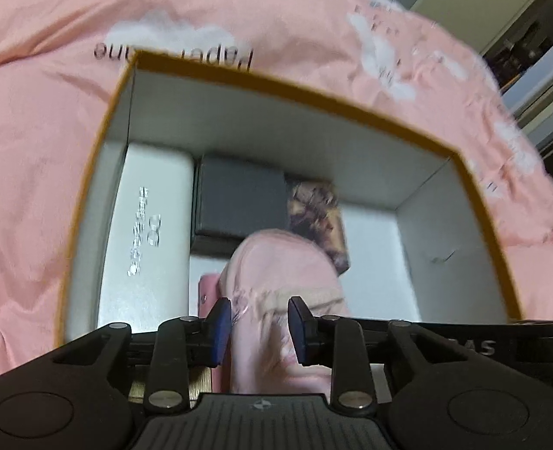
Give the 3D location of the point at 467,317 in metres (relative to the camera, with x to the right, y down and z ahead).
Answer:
(0.175, 0.084, 0.249)

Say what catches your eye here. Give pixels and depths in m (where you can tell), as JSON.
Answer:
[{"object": "small pink fabric pouch", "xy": [282, 280], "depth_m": 0.176}, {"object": "orange-rimmed white cardboard box", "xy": [444, 235], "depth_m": 0.291}, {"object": "pink bedspread", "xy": [9, 180], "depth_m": 0.170}, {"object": "white case", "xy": [147, 237], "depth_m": 0.199}, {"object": "dark box", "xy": [239, 198], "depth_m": 0.243}, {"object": "doorway", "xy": [528, 29]}]

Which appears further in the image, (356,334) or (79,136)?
(79,136)

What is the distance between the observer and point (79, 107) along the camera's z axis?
0.236 meters

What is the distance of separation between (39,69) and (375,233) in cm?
38.5

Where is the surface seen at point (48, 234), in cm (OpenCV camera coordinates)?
(-15.5, 0.7, 18.0)

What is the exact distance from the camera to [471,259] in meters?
0.256

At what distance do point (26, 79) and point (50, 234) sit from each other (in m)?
0.164

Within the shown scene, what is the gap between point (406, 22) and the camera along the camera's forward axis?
0.743m

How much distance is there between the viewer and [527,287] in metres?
0.283

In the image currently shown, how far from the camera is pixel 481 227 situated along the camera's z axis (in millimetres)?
249

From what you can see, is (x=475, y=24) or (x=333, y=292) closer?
(x=333, y=292)

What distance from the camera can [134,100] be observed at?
19.8cm

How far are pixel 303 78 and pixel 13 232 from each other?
12.72 inches

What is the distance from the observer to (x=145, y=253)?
193 mm

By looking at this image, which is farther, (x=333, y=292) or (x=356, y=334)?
(x=333, y=292)

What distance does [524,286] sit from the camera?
28.5cm

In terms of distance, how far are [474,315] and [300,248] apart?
0.183m
